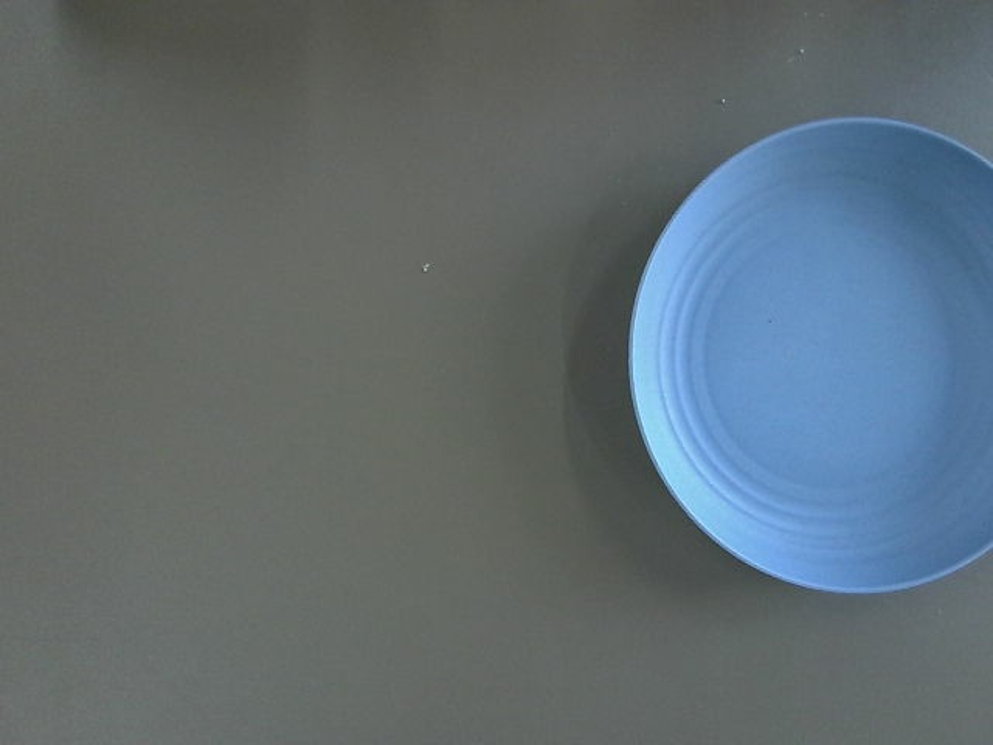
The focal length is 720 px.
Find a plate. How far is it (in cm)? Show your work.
Location: (812, 325)
Opposite edges: (811, 123), (811, 585)
Span in the image = 585 - 123 = 462 px
Real span ≈ 21.9 cm
Depth = focal length * real span / span in the image = 720 * 21.9 / 462 = 34.1 cm
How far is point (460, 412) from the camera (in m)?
0.355
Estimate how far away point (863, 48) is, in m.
0.370
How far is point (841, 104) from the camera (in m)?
0.370
